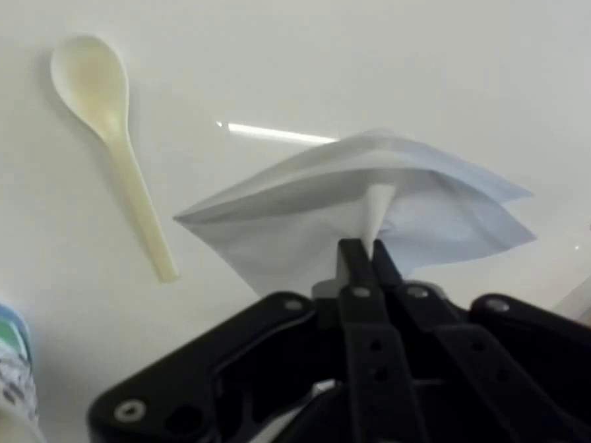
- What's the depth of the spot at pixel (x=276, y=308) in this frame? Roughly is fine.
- Approximately 117 mm.
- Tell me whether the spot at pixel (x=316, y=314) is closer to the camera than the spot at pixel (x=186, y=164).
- yes
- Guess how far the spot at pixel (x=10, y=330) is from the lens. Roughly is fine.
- The spot at pixel (x=10, y=330) sits about 234 mm away.
